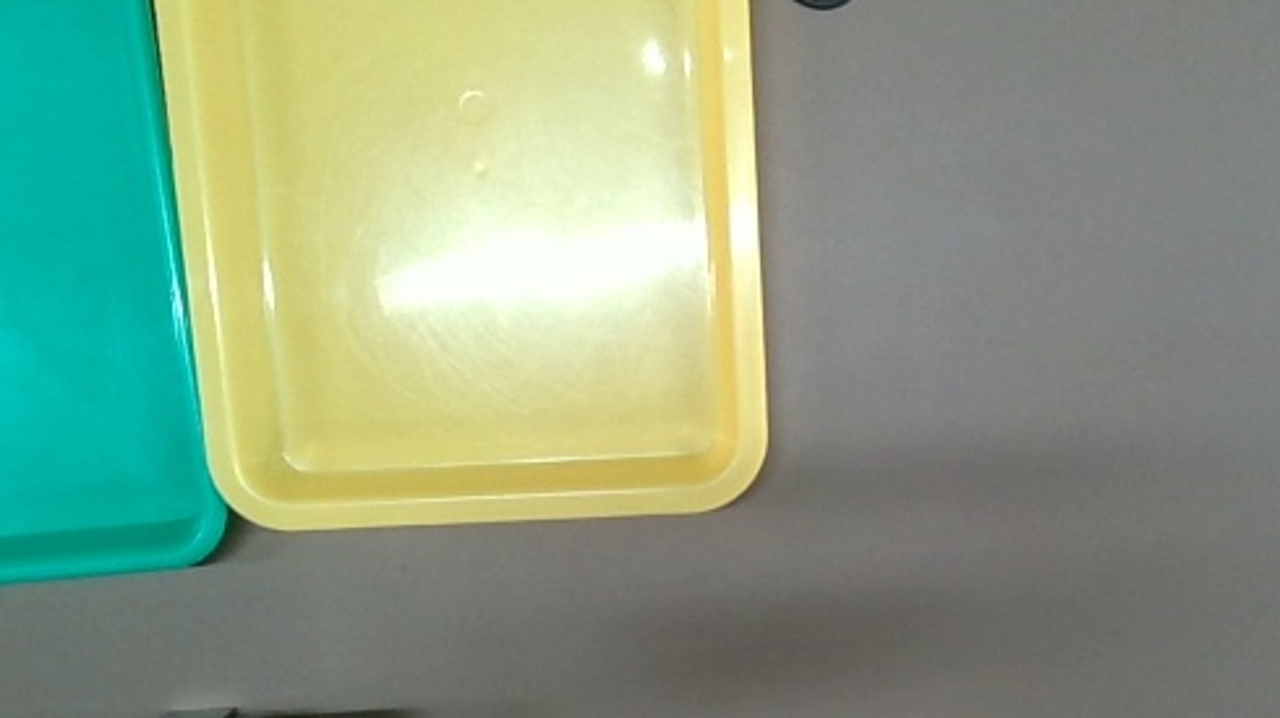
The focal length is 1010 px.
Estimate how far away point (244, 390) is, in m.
0.479
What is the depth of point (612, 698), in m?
0.522
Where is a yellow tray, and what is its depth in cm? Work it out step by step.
Pixel: (461, 71)
Edges: (180, 192), (754, 166)
Apparent size = sqrt((754 - 180)^2 + (192 - 166)^2) = 575 px
Actual size: about 26.2 cm
Depth = focal length * actual size / apparent size = 1010 * 26.2 / 575 = 46.0 cm
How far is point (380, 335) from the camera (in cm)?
49.4
